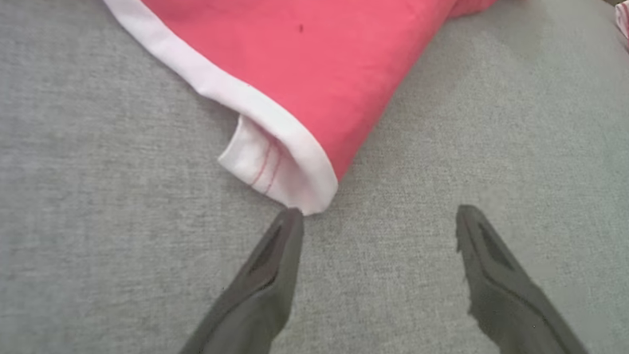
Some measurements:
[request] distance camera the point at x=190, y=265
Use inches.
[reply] Its depth is about 4.6 inches.
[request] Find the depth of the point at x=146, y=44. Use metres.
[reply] Roughly 0.141 metres.
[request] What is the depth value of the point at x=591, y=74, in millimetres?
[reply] Estimated at 281 millimetres.
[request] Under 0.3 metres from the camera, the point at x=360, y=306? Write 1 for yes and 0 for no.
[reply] 1
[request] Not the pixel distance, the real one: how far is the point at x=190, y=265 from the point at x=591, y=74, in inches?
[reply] They're about 12.7 inches apart.
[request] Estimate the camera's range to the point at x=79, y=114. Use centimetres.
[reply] The depth is 12.4 centimetres.
